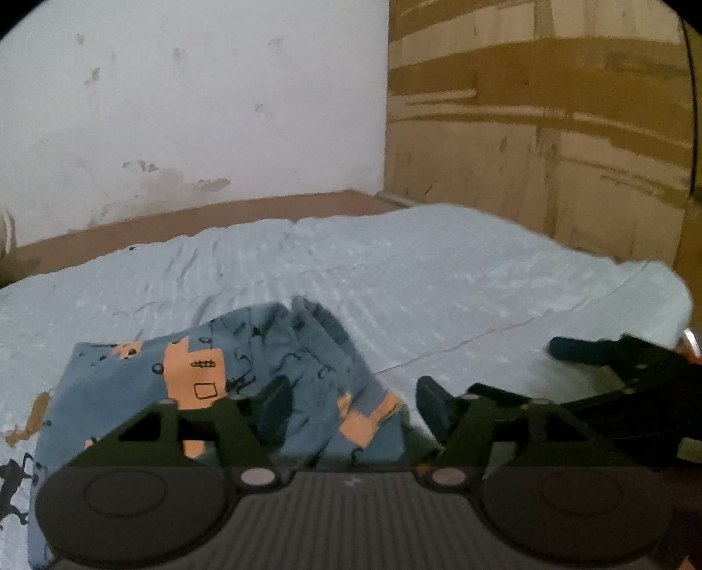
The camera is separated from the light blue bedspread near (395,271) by 0.41 m.
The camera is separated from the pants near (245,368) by 0.17 m.
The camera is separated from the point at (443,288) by 0.36 m.
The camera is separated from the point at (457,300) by 0.33 m.
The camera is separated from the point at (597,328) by 0.28 m.
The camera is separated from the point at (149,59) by 0.86 m.
